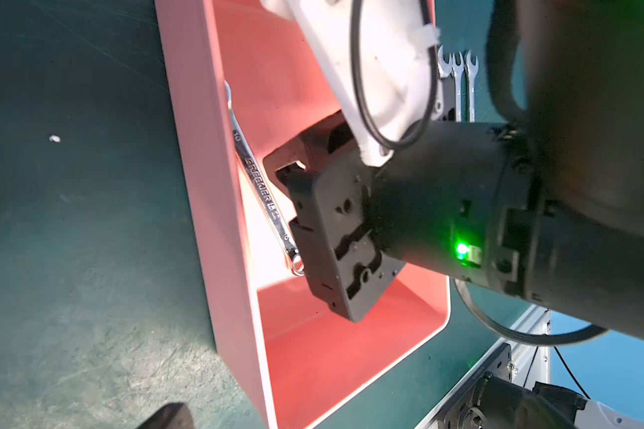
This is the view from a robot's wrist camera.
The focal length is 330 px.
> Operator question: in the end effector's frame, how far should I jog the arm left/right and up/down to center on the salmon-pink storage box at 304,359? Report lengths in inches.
left 1; down 4
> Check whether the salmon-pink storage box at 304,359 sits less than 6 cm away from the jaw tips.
no
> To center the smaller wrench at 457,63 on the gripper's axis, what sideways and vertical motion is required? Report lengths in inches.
right 4; up 2
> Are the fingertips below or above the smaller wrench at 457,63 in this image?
below
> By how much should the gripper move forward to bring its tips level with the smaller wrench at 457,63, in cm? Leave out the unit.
35
